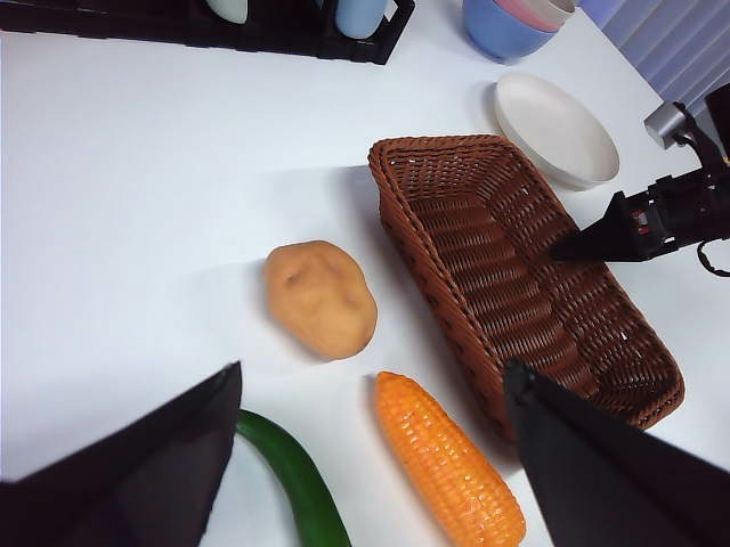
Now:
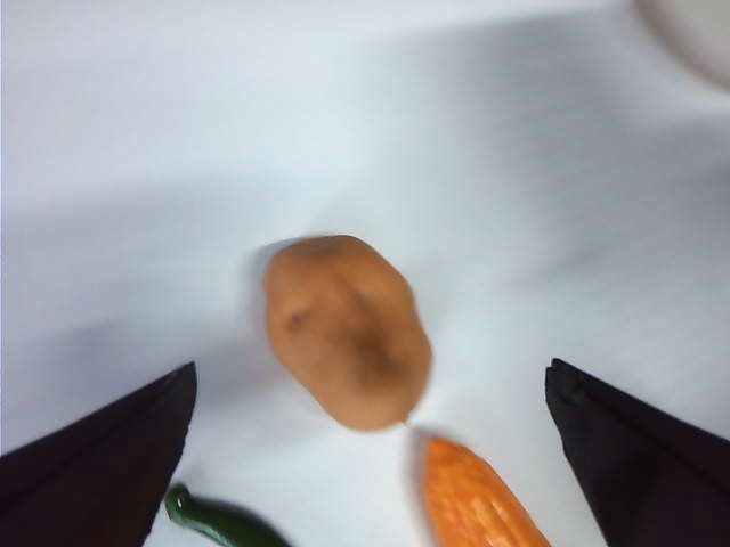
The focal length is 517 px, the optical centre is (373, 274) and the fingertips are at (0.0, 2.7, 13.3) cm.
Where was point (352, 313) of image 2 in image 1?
[327, 272]
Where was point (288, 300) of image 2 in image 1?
[285, 268]
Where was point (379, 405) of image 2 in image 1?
[346, 327]
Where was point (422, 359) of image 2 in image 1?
[371, 307]
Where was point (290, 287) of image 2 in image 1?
[286, 260]
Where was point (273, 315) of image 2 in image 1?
[275, 281]
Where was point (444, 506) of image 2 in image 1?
[389, 405]
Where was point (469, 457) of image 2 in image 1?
[405, 377]
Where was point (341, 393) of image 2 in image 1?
[322, 320]
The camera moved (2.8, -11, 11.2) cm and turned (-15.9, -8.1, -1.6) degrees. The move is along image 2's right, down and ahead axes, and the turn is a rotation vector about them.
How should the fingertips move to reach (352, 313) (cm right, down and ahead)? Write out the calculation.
Same point in image 1: (327, 272)
Lens distortion: small
With the camera's turn undone = (327, 272) rotated by (15.9, 8.1, 1.6) degrees = (402, 124)
Disparity in y = 124 - 313 = -189 px
Pixels from centre = 124 - 274 = -150 px
Depth = (focal length × move down - pixels from centre × move ahead) / disparity = (517 × (-11) - (-150) × 11.2) / (-189) = (-5687 - (-1680)) / (-189) = -4007 / (-189) = 21.2 cm
Right of the camera = (x - centre x) × depth / focal length = (352 - 373) × 21.2 / 517 = -0.9 cm
Down from the camera = (y - centre y) × depth / focal length = (313 - 274) × 21.2 / 517 = 1.6 cm
From the fingertips = (right, down, depth) - fingertips = (-0.9, 1.6, 21.2) - (0.0, 2.7, 13.3) = (-0.9, -1.1, 7.9) cm
Between the fingers? no
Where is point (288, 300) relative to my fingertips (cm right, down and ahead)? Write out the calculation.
Same point in image 1: (285, 268)
Lens distortion: small
With the camera's turn undone = (285, 268) rotated by (15.9, 8.1, 1.6) degrees = (359, 120)
Disparity in y = 120 - 300 = -180 px
Pixels from centre = 120 - 274 = -154 px
Depth = (focal length × move down - pixels from centre × move ahead) / disparity = (517 × (-11) - (-154) × 11.2) / (-180) = (-5687 - (-1724.8)) / (-180) = -3962.2 / (-180) = 22.0 cm
Right of the camera = (x - centre x) × depth / focal length = (288 - 373) × 22.0 / 517 = -3.6 cm
Down from the camera = (y - centre y) × depth / focal length = (300 - 274) × 22.0 / 517 = 1.1 cm
From the fingertips = (right, down, depth) - fingertips = (-3.6, 1.1, 22.0) - (0.0, 2.7, 13.3) = (-3.6, -1.6, 8.7) cm
Between the fingers? no
